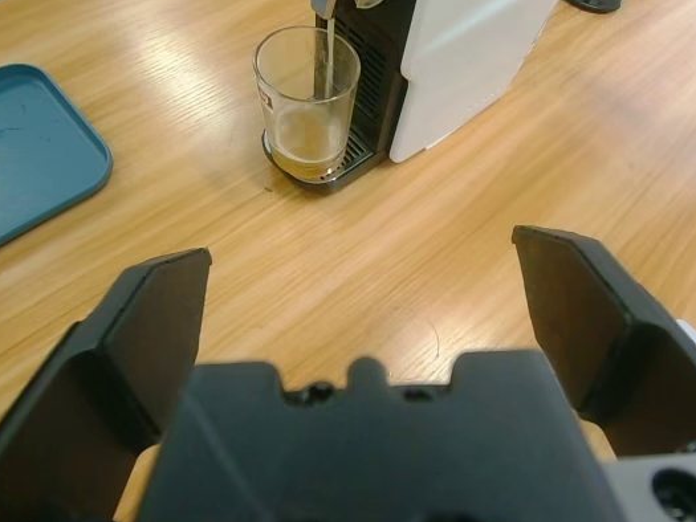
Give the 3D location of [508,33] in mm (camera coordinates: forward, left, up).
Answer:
(328, -132, 186)

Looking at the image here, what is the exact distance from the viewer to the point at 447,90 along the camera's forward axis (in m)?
0.333

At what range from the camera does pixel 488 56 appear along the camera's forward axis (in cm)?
33.3

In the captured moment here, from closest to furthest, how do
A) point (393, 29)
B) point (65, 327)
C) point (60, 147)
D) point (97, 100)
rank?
1. point (393, 29)
2. point (65, 327)
3. point (60, 147)
4. point (97, 100)

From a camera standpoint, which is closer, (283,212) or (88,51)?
(283,212)

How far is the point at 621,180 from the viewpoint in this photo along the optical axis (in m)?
0.410

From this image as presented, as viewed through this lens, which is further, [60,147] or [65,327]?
[60,147]

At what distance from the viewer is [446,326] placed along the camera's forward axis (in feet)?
1.048

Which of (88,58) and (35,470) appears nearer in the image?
(35,470)

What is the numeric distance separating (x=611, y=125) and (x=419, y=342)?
1.157ft

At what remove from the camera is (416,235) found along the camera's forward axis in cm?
35.4

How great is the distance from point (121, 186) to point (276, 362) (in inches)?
7.97

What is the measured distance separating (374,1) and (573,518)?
27.9 cm

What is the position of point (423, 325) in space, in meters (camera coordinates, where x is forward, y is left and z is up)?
(0.317, -0.062, -0.053)

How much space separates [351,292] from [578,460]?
0.281 m

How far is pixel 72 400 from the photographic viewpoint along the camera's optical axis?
70 mm

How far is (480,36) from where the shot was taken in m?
0.298

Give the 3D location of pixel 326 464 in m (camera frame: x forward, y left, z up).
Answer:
(0.045, 0.002, -0.024)

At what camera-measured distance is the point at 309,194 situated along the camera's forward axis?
1.180 ft

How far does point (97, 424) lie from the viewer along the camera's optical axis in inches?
2.95

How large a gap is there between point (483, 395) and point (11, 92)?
1.592 feet

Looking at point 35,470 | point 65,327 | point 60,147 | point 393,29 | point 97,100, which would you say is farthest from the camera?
point 97,100

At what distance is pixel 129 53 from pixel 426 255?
357 mm
